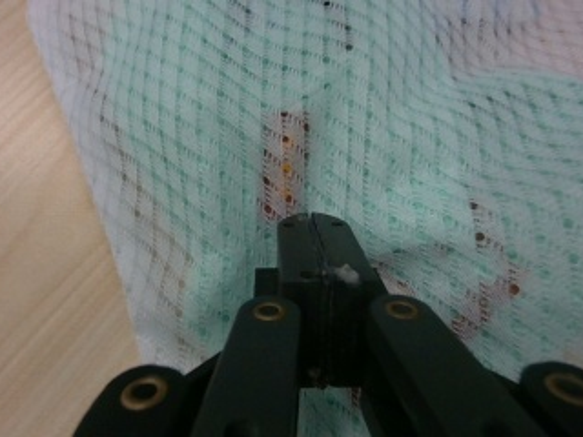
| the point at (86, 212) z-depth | 13.9 centimetres. |
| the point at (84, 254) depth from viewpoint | 13.3 centimetres. |
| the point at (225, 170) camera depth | 11.9 centimetres. |
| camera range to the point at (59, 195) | 14.1 centimetres. |
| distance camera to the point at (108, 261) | 13.2 centimetres. |
